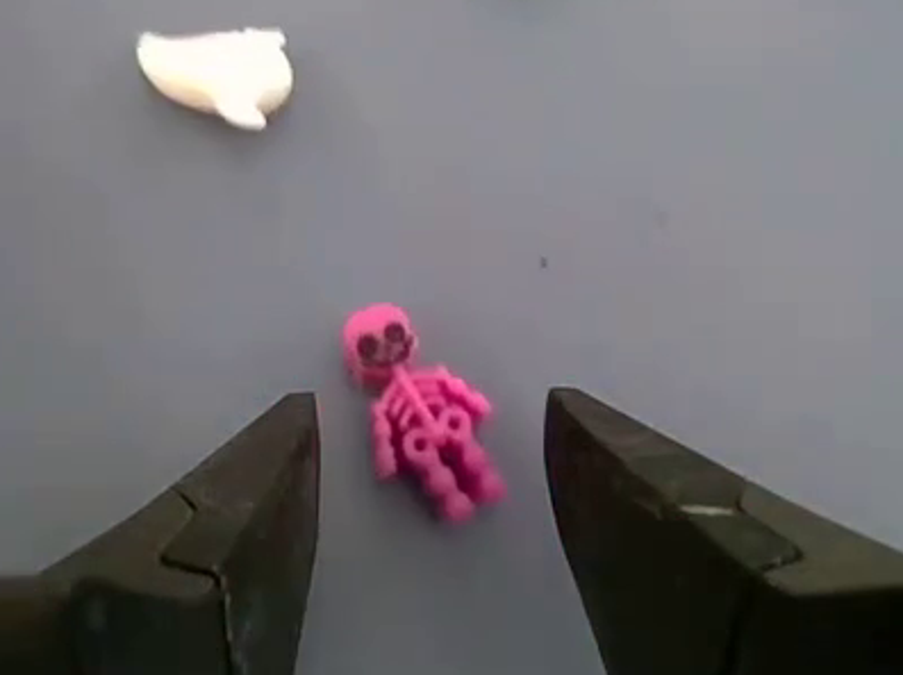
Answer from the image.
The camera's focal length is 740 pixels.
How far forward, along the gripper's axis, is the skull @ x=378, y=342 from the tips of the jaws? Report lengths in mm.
about 13 mm

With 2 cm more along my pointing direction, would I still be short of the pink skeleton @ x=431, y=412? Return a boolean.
false

